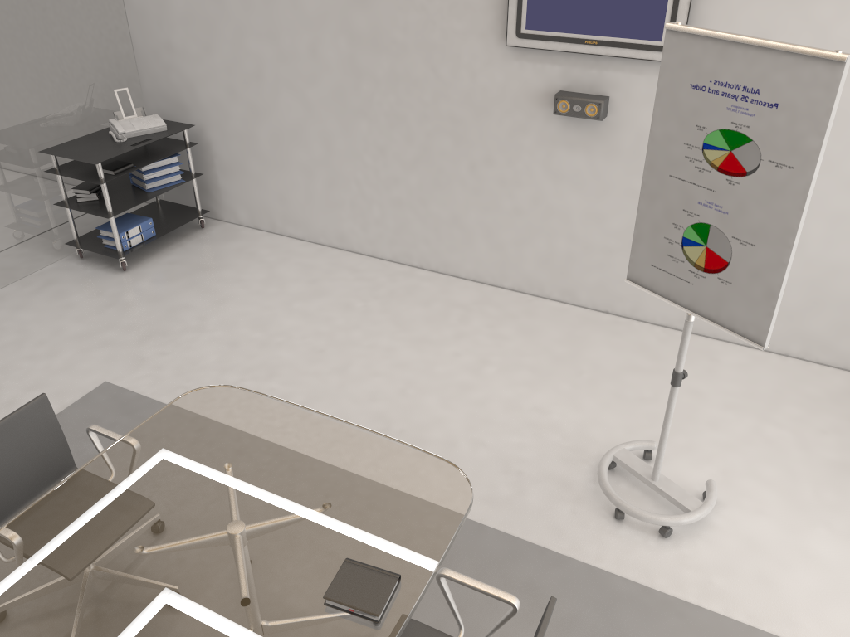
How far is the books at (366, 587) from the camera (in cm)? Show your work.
Endpoints: (333, 578), (390, 600)
Physical size ≈ 18.3 cm
Apparent size = √((390 - 333)² + (600 - 578)²) = 61 px
Focal length ≈ 740 px
Distance = focal length × physical size / apparent size = 740 × 18.3 / 61 = 222.0 cm
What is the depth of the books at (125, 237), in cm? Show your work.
Endpoints: (98, 237), (155, 232)
Physical size ≈ 44.1 cm
Apparent size = √((155 - 98)² + (237 - 232)²) = 57 px
Distance = focal length × physical size / apparent size = 740 × 44.1 / 57 = 572.5 cm
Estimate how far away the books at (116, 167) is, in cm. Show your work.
Endpoints: (102, 170), (132, 163)
Physical size ≈ 22.4 cm
Apparent size = √((132 - 102)² + (170 - 163)²) = 31 px
Distance = focal length × physical size / apparent size = 740 × 22.4 / 31 = 534.7 cm
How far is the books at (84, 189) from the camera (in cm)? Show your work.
Endpoints: (72, 187), (100, 189)
Physical size ≈ 21.3 cm
Apparent size = √((100 - 72)² + (189 - 187)²) = 28 px
Distance = focal length × physical size / apparent size = 740 × 21.3 / 28 = 562.9 cm
